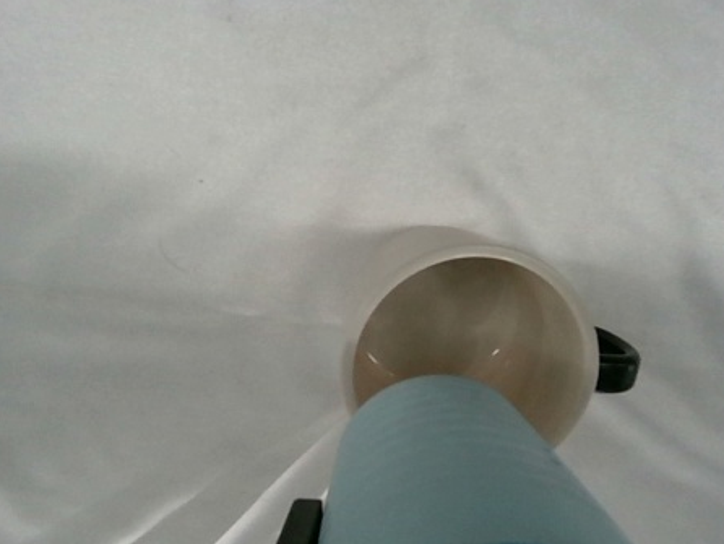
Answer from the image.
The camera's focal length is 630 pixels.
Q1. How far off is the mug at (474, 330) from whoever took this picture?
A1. 29.5 centimetres

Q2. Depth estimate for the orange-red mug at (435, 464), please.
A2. Orange-red mug not found

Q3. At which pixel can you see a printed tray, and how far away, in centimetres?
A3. Can't see any printed tray

